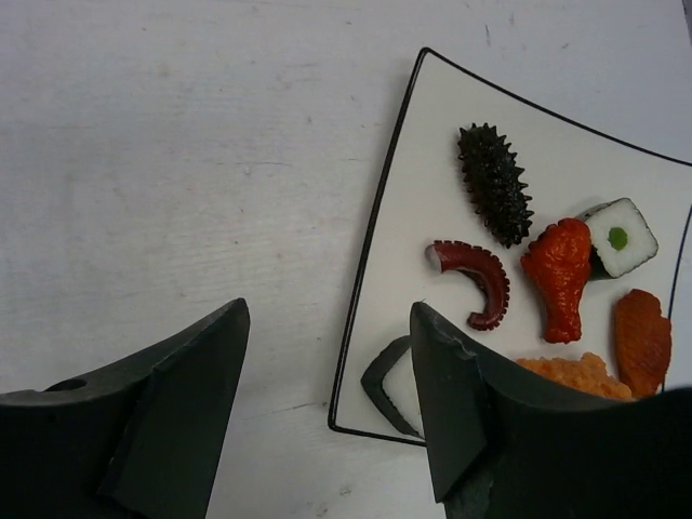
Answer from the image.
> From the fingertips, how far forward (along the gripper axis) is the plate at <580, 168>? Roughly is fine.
approx. 0.15 meters
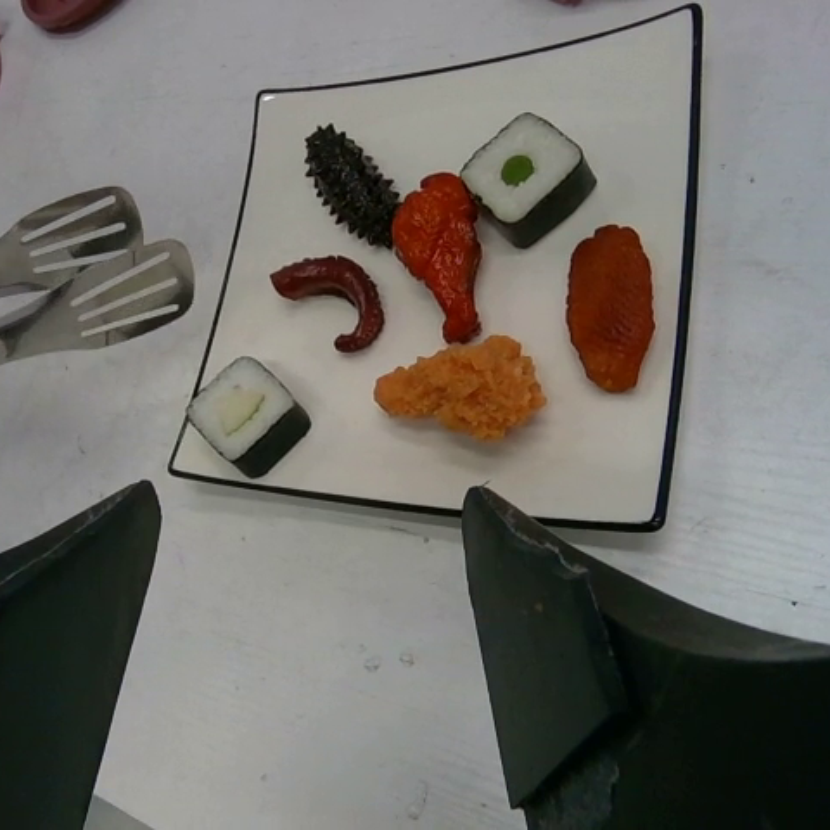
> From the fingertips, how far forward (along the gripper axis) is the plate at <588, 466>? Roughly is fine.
approx. 0.07 meters
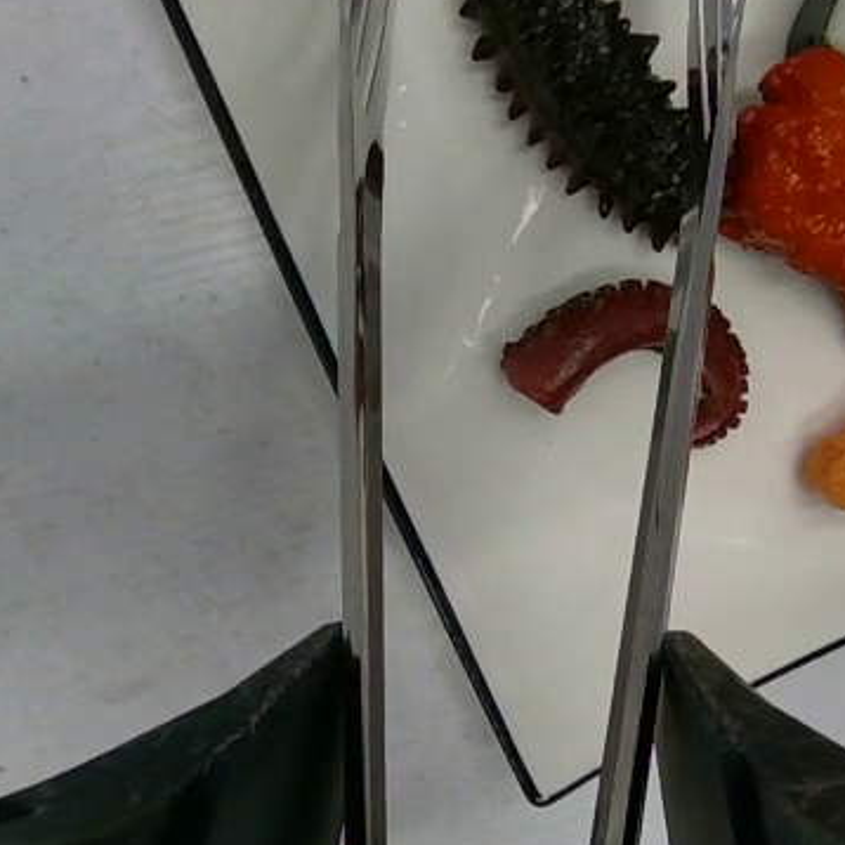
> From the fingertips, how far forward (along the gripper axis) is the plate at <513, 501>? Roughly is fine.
approx. 0.07 meters
